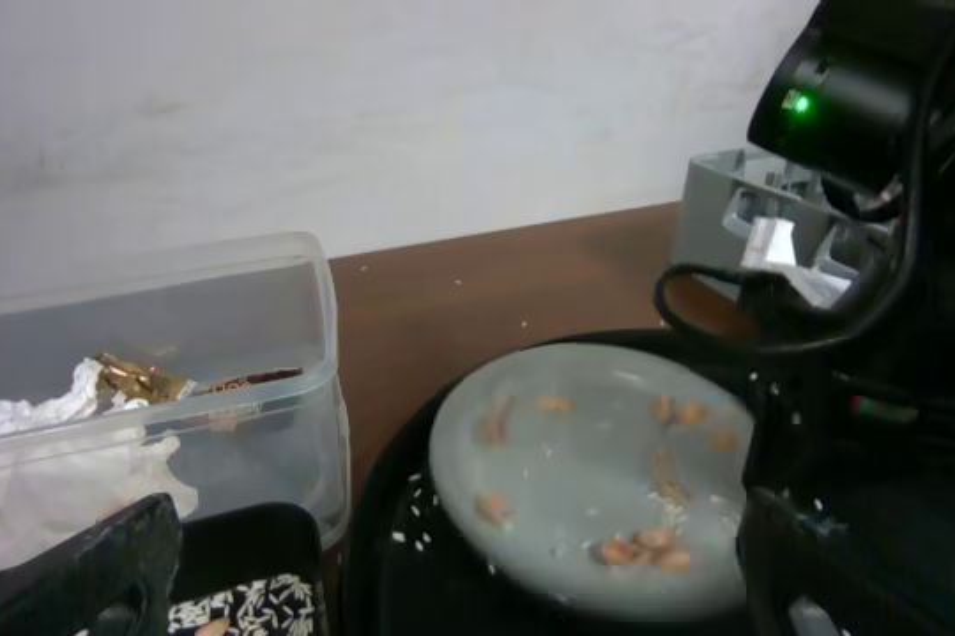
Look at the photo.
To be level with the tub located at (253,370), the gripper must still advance 29.9 cm.
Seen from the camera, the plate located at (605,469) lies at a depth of 31.9 cm.
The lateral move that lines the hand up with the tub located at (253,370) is 15.9 cm to the left.
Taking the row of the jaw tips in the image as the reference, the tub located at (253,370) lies above it.
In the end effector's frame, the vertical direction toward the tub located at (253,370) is down.
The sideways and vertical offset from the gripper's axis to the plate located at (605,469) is 7.9 cm to the right and 14.3 cm down.
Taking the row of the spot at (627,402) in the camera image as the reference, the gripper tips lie below it.
